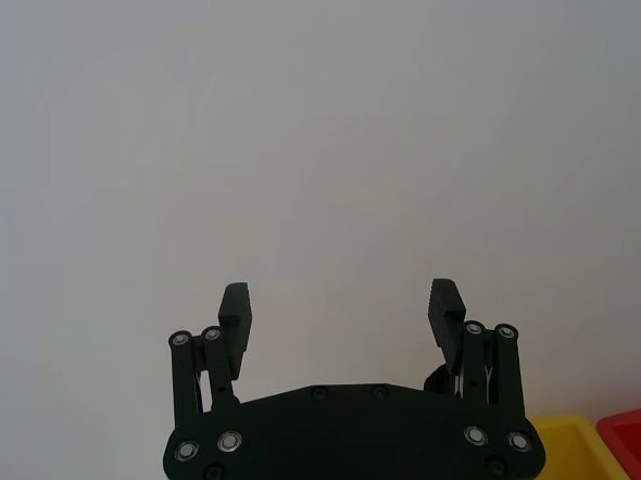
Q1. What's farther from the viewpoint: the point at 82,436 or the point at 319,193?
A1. The point at 82,436

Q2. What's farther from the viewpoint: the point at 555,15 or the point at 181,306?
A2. The point at 181,306

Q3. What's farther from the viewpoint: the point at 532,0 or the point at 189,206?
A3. The point at 189,206

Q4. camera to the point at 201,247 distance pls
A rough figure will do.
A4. 360 millimetres

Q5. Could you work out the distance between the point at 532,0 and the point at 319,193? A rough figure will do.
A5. 201 millimetres

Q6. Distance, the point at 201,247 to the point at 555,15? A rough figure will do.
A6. 316 millimetres

